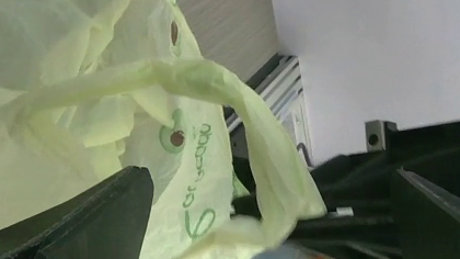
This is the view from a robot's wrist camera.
How far is the bag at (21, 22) from where the fingertips are? Tell me briefly.
Answer: Something like 0.313 m.
